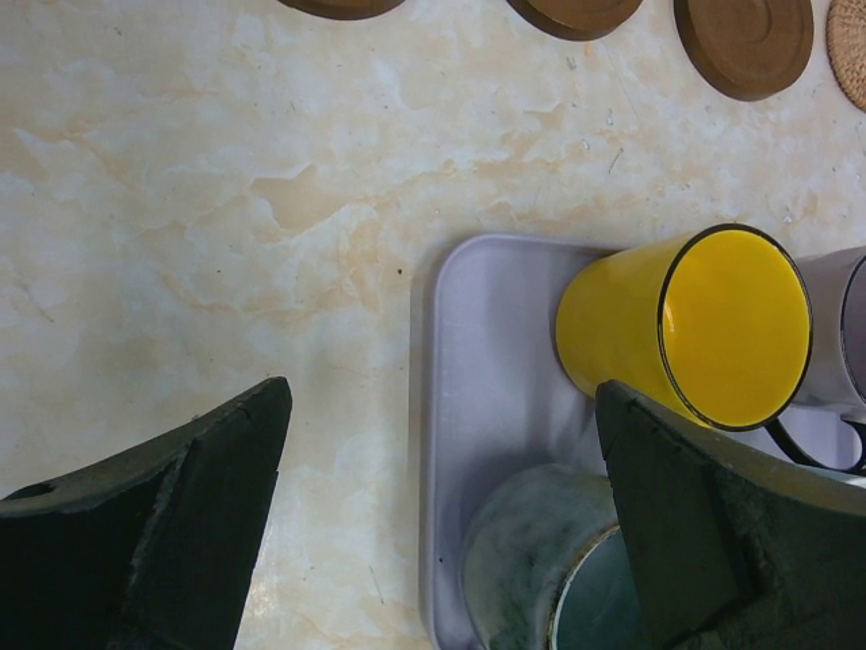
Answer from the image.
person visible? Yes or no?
No

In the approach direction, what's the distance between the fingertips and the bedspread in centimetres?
I can't tell, because I don't see any bedspread.

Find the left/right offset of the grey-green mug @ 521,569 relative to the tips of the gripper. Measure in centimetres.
3.0 centimeters right

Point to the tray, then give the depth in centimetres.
474,352, 27.1 centimeters

